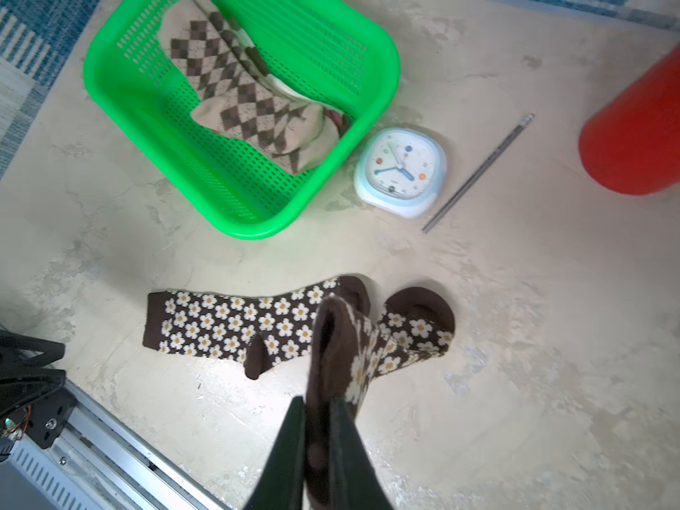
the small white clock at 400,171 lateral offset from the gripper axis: right by 99 mm
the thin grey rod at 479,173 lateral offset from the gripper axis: right by 200 mm
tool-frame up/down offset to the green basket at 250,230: down by 26 mm
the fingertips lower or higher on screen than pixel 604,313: lower
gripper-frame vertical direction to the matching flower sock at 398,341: down
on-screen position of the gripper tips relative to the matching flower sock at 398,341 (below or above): below
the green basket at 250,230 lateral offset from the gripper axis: left by 71 mm
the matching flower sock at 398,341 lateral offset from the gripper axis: right by 90 mm
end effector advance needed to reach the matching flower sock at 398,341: 186 mm
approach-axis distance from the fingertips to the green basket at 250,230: 212 mm
